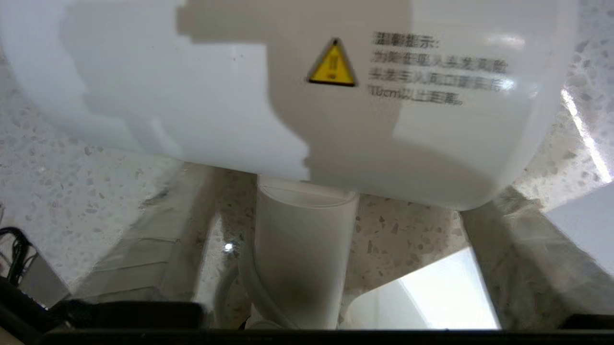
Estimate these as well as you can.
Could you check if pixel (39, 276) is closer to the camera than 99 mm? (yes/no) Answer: No.
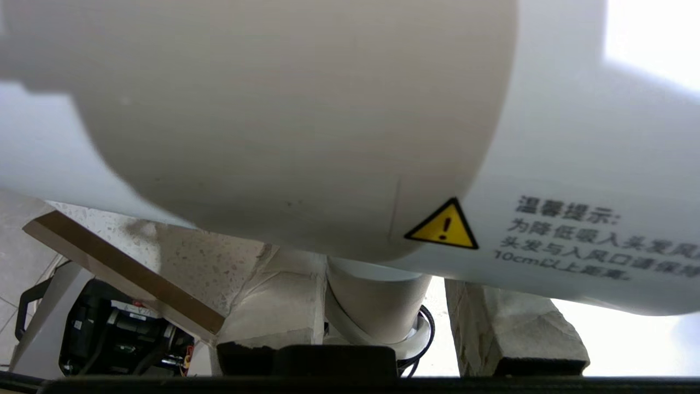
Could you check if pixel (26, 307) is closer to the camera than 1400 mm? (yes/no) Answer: Yes.
